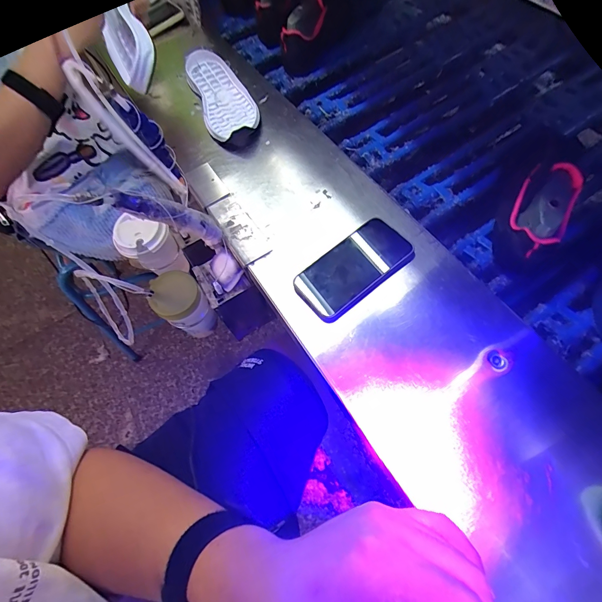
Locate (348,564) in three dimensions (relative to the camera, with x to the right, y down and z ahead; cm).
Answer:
(2.1, 11.8, 15.5)

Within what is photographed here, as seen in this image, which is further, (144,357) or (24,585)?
(144,357)

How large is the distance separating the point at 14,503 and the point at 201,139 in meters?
0.60

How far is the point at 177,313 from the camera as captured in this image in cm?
52.2

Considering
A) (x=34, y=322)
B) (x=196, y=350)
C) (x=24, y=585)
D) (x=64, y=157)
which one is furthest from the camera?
(x=34, y=322)

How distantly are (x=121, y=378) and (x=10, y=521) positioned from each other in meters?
1.18

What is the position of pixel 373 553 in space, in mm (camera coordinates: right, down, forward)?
(32, 113, 155)

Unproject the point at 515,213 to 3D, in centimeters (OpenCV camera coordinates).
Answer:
(29.3, -11.9, 47.4)

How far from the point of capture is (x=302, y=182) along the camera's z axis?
573 mm

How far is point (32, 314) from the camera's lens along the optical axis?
1.53m

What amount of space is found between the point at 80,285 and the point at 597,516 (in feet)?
3.66

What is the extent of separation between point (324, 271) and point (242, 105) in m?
0.42

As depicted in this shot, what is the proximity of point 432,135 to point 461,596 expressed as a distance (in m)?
0.68

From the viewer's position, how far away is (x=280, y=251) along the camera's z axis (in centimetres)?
52.2

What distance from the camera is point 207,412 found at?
56.0cm

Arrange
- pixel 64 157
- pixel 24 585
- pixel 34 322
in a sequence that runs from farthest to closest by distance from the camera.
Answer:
1. pixel 34 322
2. pixel 64 157
3. pixel 24 585

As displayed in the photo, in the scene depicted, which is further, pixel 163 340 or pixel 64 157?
pixel 163 340

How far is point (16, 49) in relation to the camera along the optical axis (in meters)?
0.57

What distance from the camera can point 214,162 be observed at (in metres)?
0.61

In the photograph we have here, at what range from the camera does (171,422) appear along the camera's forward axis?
1.865 ft

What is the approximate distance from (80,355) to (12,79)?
3.713 feet

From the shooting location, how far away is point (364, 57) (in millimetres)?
779

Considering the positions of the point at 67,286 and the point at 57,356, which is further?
the point at 57,356
